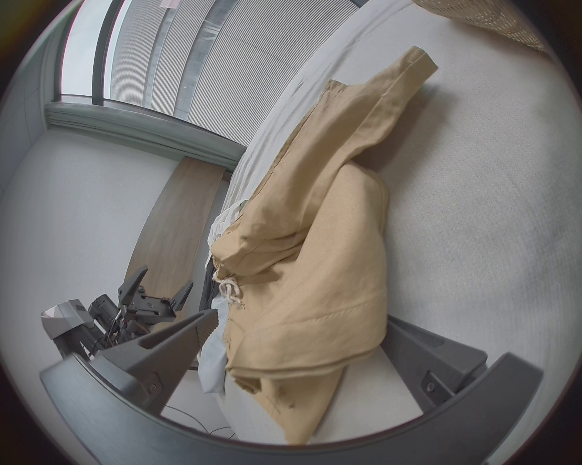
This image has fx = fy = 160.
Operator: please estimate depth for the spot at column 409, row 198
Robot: That's 86 mm.
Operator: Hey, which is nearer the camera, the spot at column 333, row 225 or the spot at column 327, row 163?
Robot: Looks like the spot at column 333, row 225.
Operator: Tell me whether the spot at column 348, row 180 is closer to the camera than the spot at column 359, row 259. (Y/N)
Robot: N
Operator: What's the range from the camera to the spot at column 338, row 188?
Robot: Somewhere near 87 mm.
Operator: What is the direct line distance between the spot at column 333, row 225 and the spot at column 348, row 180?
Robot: Straight line: 29 mm.
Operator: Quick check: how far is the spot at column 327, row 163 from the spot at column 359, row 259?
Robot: 69 mm or so.
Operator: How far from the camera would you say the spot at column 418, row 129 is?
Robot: Looks like 83 mm.
